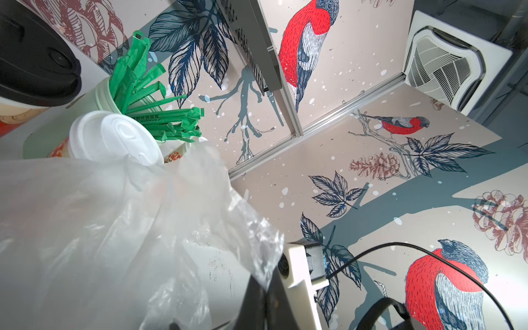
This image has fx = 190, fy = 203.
The z-distance from the camera to the white lid at (107, 135) is 170 mm.
To be in line with the white lid at (107, 135), the fingertips should slide 143 mm left.
For the arm to point straight at the white lid at (107, 135), its up/down shift in the gripper's own frame is 31 mm up.
